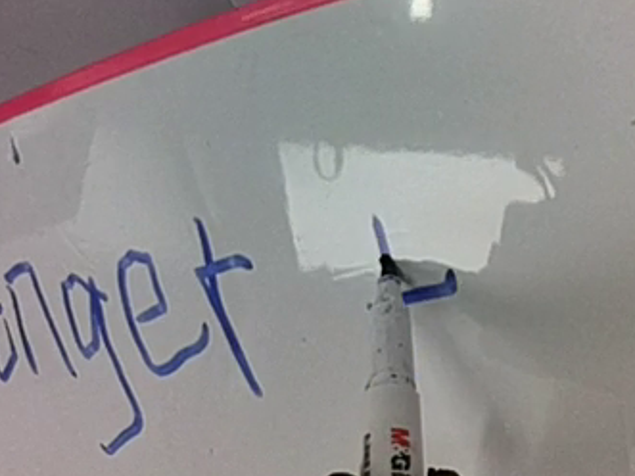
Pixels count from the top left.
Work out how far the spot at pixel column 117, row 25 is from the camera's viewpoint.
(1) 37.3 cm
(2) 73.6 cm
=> 2
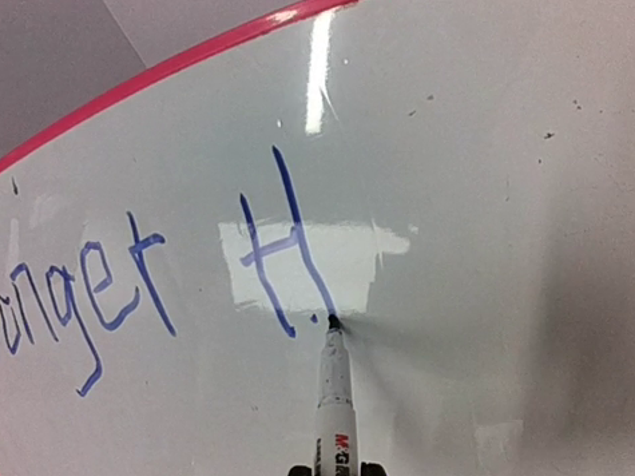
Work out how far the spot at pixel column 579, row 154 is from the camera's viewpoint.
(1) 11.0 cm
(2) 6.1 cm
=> 1
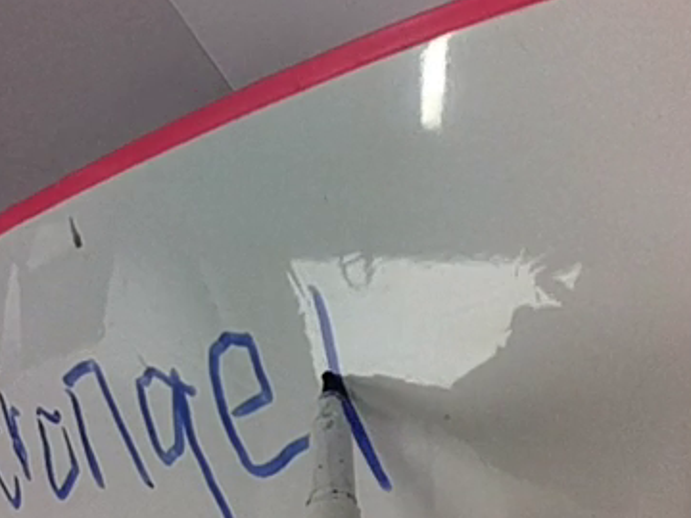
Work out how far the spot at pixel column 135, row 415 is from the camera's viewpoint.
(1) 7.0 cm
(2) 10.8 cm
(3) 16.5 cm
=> 3
